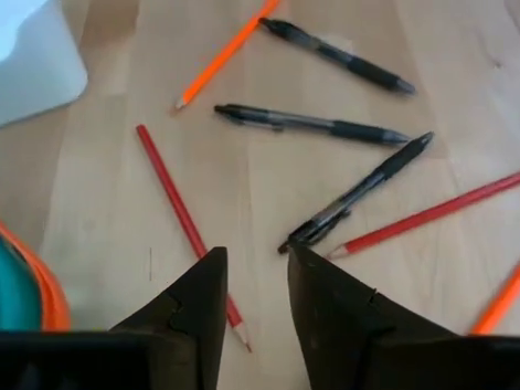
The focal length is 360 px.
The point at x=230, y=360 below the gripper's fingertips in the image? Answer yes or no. yes
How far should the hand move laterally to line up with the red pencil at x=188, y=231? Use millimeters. left by 34 mm
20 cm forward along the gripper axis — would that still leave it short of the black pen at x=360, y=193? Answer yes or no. no
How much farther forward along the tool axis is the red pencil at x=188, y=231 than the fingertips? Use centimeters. 11.5 cm
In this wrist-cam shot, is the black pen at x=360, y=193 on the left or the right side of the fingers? right
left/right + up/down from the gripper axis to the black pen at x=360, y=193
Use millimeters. right by 80 mm, then down by 20 mm
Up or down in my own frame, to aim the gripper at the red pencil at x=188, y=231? down
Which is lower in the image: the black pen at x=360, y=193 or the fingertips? the fingertips
